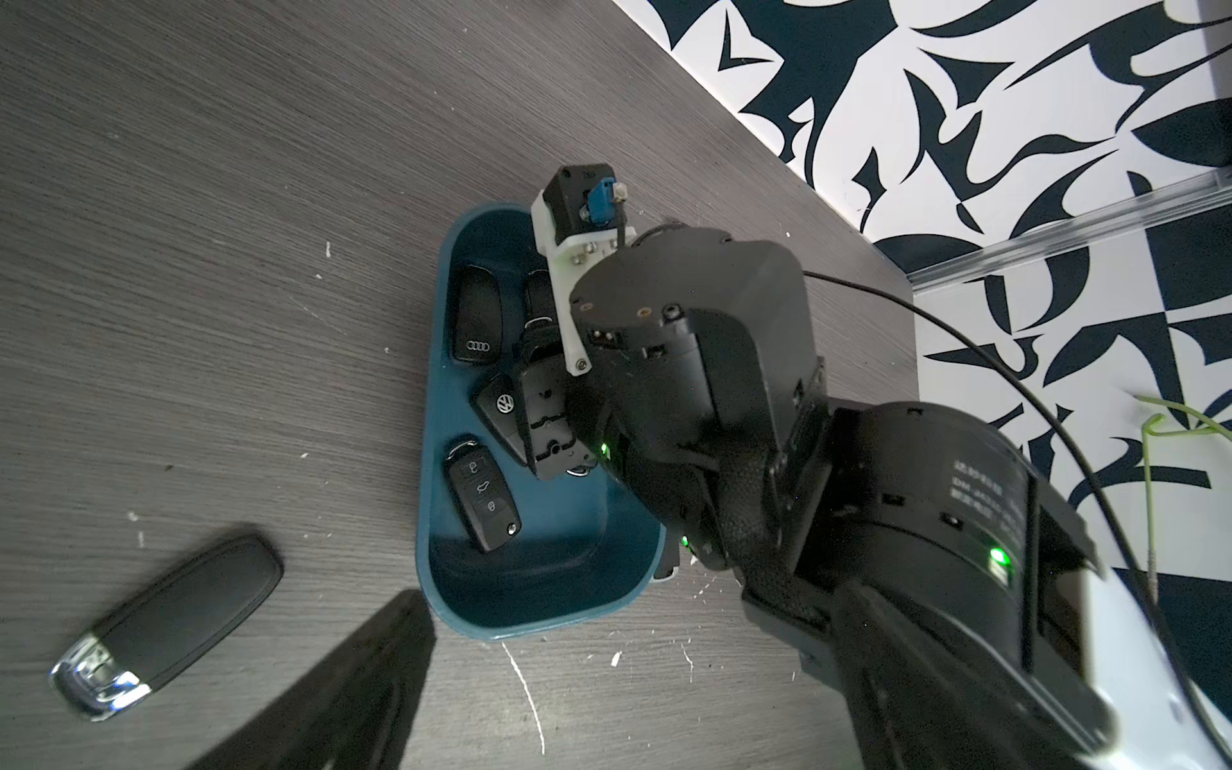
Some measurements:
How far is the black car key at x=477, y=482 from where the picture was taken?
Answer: Approx. 11.2 inches.
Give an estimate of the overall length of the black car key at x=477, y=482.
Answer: Approx. 2.8 inches.
